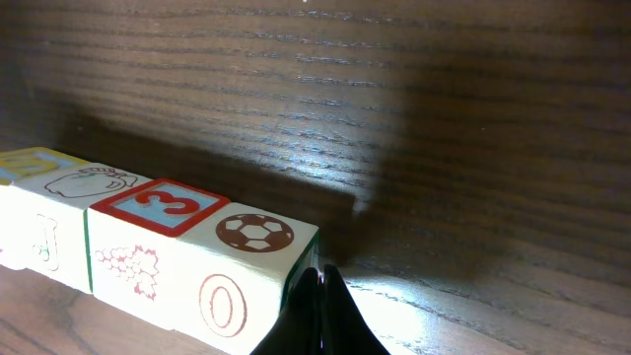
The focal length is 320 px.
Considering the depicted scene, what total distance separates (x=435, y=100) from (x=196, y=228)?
71mm

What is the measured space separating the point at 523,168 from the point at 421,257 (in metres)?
0.035

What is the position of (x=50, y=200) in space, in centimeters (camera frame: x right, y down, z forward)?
(-7.6, 0.7, 9.2)

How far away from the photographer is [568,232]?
0.255 ft

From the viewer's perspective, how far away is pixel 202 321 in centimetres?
8.4

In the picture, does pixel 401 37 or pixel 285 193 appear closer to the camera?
pixel 401 37

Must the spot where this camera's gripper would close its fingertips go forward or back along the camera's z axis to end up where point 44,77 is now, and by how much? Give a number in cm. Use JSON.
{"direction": "forward", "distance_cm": 2.5}

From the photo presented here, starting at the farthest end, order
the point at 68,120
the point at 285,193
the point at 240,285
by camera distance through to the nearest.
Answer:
the point at 68,120 → the point at 285,193 → the point at 240,285

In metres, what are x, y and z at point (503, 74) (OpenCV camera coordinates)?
(0.044, -0.024, 0.073)

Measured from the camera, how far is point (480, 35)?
7.3cm

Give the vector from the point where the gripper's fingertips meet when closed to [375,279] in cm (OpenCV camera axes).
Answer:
(1.9, -0.3, 0.3)

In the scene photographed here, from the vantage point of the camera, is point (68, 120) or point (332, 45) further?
point (68, 120)

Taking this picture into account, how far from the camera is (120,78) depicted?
0.356ft

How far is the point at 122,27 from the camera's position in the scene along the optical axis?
10.3 centimetres

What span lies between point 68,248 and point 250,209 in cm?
5.4

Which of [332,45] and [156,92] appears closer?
[332,45]

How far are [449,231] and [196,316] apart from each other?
71mm

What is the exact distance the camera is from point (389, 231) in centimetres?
9.2

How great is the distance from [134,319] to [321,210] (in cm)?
10.8

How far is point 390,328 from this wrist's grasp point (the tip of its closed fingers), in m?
0.029

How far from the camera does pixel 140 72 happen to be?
105 millimetres

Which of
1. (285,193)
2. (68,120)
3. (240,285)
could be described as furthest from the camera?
(68,120)

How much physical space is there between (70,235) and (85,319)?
0.091 metres

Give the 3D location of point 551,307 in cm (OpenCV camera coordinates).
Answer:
(6.3, 3.5, 8.3)

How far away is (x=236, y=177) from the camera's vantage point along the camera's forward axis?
10.4 cm

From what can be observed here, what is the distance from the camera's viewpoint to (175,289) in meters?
0.084

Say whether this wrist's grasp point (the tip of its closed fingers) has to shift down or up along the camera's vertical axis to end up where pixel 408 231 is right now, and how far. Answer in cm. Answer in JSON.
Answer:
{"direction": "up", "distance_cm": 1.9}
